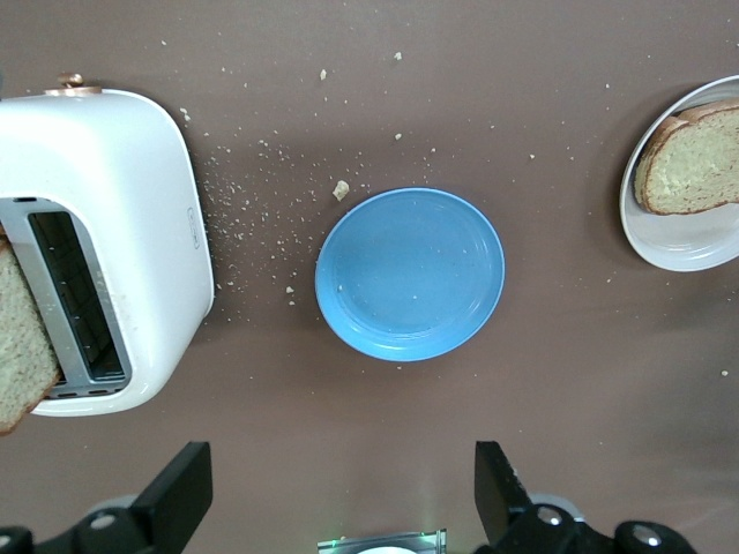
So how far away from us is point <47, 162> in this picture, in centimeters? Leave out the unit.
25.8
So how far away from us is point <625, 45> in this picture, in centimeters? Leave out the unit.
40.9
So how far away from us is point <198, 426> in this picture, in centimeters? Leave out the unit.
55.2
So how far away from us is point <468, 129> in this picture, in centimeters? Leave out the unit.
42.8
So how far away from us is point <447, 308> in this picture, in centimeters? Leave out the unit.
50.1
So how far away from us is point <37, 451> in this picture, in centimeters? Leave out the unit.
54.7
